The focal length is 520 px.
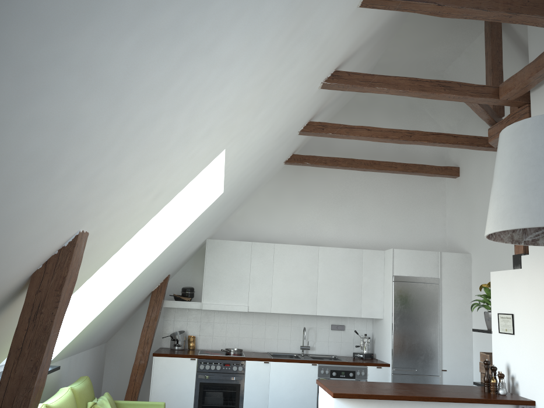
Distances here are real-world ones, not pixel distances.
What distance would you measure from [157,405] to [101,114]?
12.9 ft

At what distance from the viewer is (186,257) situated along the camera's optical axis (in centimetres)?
662

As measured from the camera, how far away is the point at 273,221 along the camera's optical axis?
24.2 ft

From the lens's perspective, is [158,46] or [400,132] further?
[400,132]

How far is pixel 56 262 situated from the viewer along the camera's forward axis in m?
2.32

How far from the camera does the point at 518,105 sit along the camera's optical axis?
4760 millimetres

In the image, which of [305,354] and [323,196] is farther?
[323,196]

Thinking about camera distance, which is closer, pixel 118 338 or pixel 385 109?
pixel 118 338

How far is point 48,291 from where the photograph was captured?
2.29 m

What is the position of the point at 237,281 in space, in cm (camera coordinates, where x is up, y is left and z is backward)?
(-100, 46, -673)

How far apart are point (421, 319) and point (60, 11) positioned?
20.4ft

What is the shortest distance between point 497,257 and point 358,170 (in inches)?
85.2

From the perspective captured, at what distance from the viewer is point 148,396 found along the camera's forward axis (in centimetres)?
680

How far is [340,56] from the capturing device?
4.27m

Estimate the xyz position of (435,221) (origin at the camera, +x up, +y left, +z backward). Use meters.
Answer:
(-0.25, -2.41, -7.63)

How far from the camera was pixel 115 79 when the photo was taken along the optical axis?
153 centimetres

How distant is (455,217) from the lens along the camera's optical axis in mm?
7376

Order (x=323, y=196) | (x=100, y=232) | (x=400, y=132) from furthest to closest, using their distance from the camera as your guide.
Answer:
(x=323, y=196) > (x=400, y=132) > (x=100, y=232)

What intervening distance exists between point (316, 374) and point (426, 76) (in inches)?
167

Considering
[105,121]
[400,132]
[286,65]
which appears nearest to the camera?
[105,121]

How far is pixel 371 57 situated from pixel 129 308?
13.2 ft

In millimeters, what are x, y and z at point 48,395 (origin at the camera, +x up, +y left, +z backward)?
(-1687, 1972, -4559)

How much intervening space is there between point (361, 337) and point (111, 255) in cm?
463
